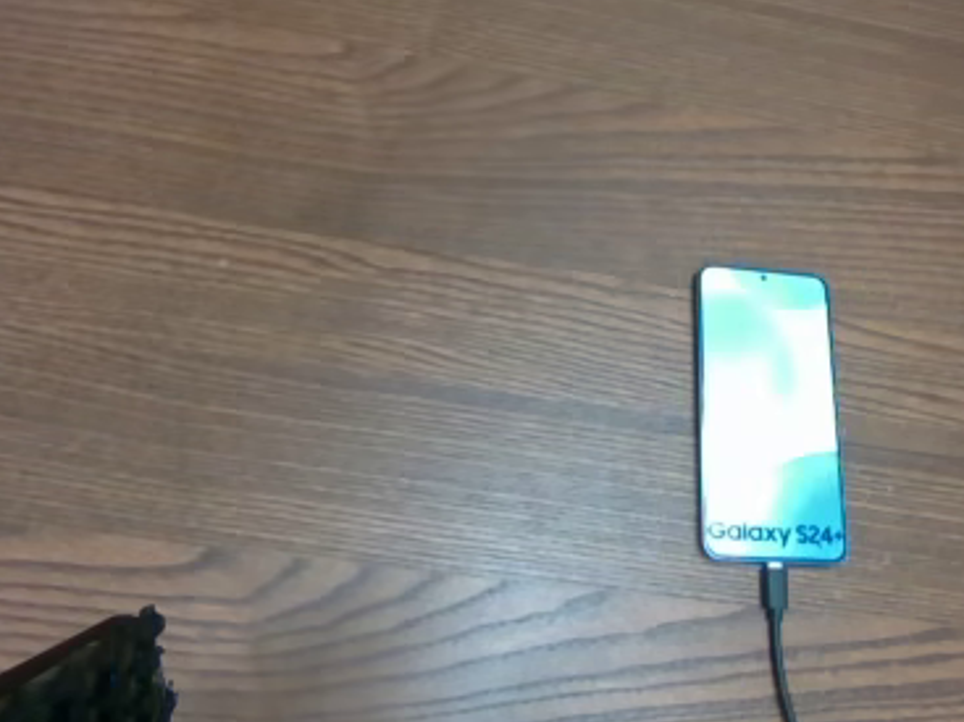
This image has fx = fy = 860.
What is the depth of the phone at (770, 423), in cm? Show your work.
Actual size ≈ 15.6 cm
Opposite edges: (767, 272), (774, 561)
Size in the image = √((774 − 767)² + (561 − 272)²) = 289 px
Distance = focal length × actual size / size in the image = 860 × 15.6 / 289 = 46.4 cm
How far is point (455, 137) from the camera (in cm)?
47.3
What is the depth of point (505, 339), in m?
0.441
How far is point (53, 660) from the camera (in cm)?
8.3
